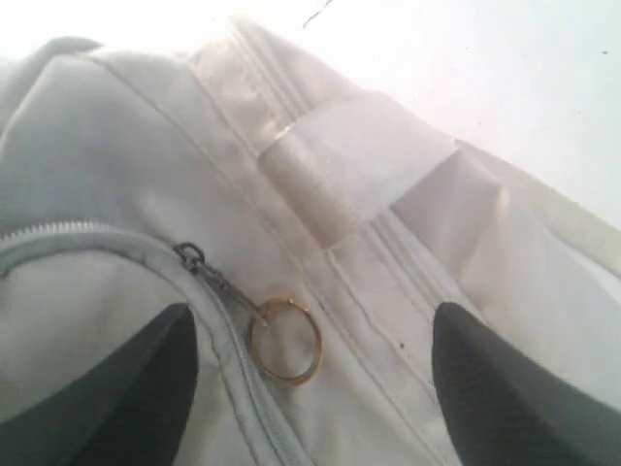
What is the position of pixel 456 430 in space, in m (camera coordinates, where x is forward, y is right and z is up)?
(0.102, 0.031, -0.046)

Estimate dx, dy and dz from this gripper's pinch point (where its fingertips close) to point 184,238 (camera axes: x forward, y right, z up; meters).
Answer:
(0.034, -0.042, 0.026)

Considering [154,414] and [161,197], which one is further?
[161,197]

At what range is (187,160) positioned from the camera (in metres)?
0.160

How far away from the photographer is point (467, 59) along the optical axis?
0.963 ft

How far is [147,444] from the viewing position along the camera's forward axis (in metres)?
0.088

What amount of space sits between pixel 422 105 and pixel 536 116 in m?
0.064

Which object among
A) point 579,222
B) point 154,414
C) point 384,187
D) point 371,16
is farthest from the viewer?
point 371,16

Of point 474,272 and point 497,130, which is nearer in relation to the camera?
point 474,272

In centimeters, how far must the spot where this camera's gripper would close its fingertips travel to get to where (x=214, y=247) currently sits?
5.5

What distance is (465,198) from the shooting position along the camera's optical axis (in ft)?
0.561

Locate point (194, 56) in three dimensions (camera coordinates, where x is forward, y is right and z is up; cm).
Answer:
(16.6, -4.0, 5.4)

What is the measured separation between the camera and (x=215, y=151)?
0.162m

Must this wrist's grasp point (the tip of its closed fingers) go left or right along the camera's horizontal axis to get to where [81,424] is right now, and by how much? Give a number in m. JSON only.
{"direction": "left", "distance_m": 0.033}

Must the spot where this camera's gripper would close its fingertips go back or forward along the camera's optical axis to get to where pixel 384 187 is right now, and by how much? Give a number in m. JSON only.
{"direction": "forward", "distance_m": 0.030}

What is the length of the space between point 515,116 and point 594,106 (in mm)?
43

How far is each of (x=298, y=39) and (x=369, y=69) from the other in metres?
0.052

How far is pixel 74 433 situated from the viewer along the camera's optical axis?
0.065 meters

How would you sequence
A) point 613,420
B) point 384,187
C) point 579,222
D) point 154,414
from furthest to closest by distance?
point 579,222
point 384,187
point 154,414
point 613,420

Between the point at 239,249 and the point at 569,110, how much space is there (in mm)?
219

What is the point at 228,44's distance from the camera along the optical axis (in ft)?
0.543

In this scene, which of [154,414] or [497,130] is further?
[497,130]

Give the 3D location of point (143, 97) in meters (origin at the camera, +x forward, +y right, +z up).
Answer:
(0.157, -0.055, 0.038)

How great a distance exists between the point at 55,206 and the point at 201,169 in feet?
0.146

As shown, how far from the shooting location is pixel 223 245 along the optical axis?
159mm

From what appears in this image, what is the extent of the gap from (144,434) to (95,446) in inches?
0.83

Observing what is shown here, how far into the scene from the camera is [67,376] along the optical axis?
12.6 cm
